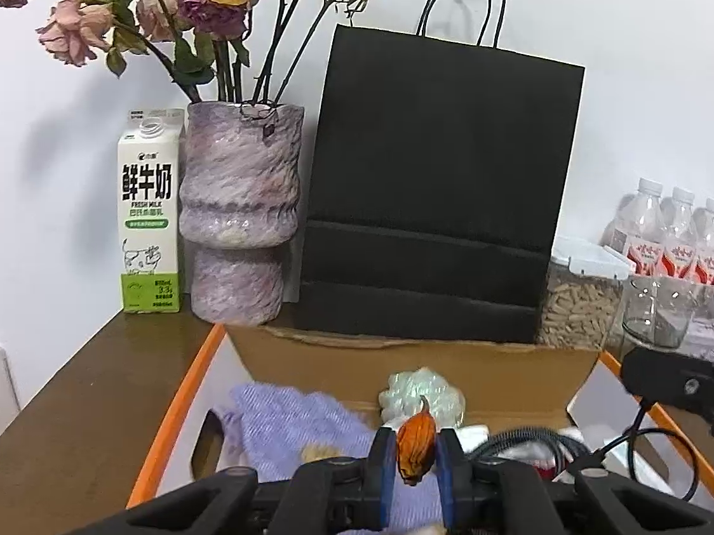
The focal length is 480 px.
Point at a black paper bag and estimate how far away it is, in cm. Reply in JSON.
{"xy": [444, 145], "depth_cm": 44.5}
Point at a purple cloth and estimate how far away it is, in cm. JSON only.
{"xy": [270, 420], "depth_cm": 27.6}
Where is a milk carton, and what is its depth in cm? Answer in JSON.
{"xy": [151, 142], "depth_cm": 42.8}
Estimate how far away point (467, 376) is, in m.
0.396
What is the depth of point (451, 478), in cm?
10.5
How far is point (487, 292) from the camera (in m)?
0.505
